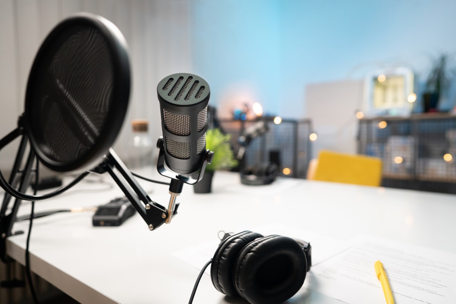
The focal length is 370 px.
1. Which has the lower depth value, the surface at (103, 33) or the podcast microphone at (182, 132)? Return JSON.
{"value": "surface at (103, 33)"}
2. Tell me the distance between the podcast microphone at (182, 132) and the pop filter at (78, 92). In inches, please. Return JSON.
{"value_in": 4.8}
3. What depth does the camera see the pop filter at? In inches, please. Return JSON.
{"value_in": 15.2}
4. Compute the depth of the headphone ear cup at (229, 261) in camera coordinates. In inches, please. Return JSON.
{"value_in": 16.7}
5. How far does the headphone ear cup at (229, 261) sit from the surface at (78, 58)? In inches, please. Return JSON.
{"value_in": 10.7}
